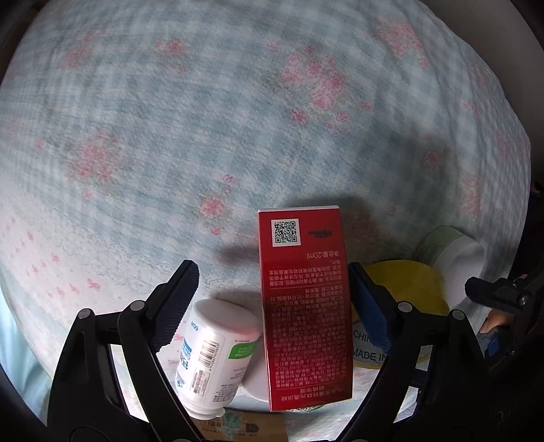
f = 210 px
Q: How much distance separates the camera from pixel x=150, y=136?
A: It's 116 millimetres away.
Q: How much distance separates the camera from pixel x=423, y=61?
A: It's 113 millimetres away.
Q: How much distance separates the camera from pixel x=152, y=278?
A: It's 139 millimetres away.
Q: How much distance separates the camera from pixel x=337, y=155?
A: It's 132 millimetres away.
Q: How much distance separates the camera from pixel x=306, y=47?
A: It's 110 millimetres away.
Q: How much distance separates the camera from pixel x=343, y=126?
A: It's 128 millimetres away.
